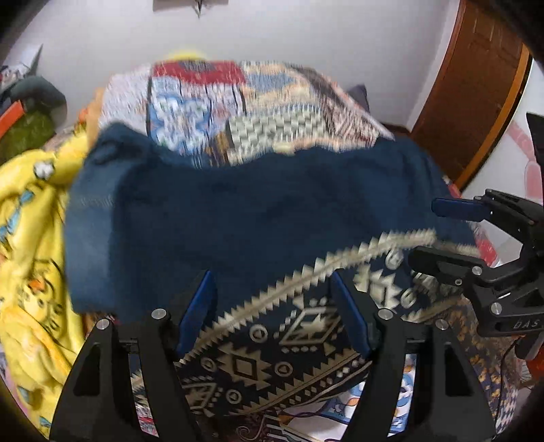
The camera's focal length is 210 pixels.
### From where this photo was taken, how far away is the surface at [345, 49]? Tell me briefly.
Estimated at 100.2 cm.

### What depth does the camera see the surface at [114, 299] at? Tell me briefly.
Roughly 15.5 cm from the viewpoint.

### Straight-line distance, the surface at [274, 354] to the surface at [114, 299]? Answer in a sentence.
The distance is about 16.5 cm.

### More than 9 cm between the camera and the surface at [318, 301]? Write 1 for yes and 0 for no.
1

